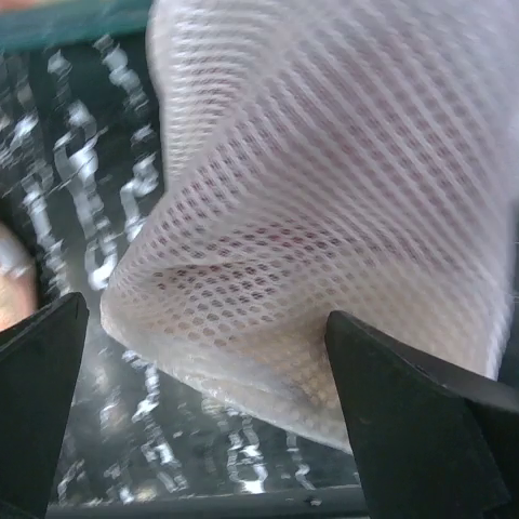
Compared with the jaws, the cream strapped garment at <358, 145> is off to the right.
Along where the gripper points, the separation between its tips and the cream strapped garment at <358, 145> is 4 cm.
